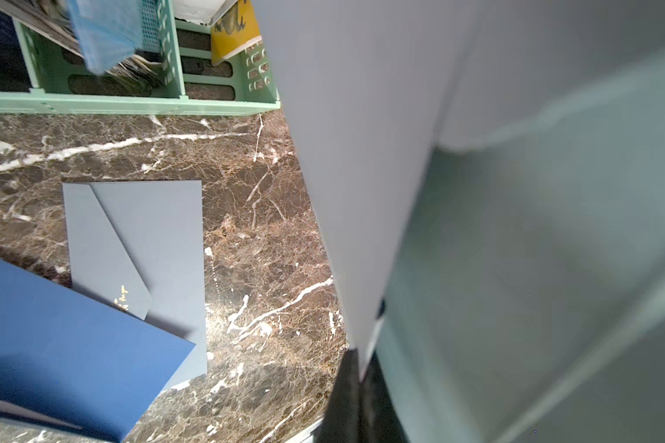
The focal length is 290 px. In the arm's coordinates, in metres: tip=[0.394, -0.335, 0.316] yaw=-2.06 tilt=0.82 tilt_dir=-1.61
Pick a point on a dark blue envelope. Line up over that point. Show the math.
Dark blue envelope: pixel (41, 335)
Going straight down, the gripper lands at: (163, 217)
Gap right in the picture ≈ -0.099 m
Gap up in the picture ≈ -0.087 m
Picture right, in the arm's axes = (cos(yaw), sin(yaw)) = (cos(-2.06), sin(-2.06)) = (-0.470, -0.883)
Picture up, in the arm's axes = (-sin(yaw), cos(yaw)) = (0.883, -0.470)
Move = gap right × picture right + gap up × picture up = -0.099 × (-0.470, -0.883) + (-0.087) × (0.883, -0.470) = (-0.030, 0.128) m
Target = tip + move = (0.394, -0.335) + (-0.030, 0.128) = (0.364, -0.207) m
Length of the move = √((-0.030)² + 0.128²) = 0.131 m
Lined up before the move (within 0.02 m)? 0.131 ≥ 0.02, so no
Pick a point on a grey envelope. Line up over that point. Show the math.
Grey envelope: pixel (155, 231)
Going straight down, the gripper lands at: (163, 217)
Gap right in the picture ≈ -0.009 m
Gap up in the picture ≈ -0.014 m
Picture right, in the arm's axes = (cos(yaw), sin(yaw)) = (cos(-2.06), sin(-2.06)) = (-0.470, -0.883)
Picture up, in the arm's axes = (-sin(yaw), cos(yaw)) = (0.883, -0.470)
Move = gap right × picture right + gap up × picture up = -0.009 × (-0.470, -0.883) + (-0.014) × (0.883, -0.470) = (-0.008, 0.015) m
Target = tip + move = (0.394, -0.335) + (-0.008, 0.015) = (0.386, -0.320) m
Length of the move = √((-0.008)² + 0.015²) = 0.017 m
Lined up before the move (within 0.02 m)? 0.017 < 0.02, so yes
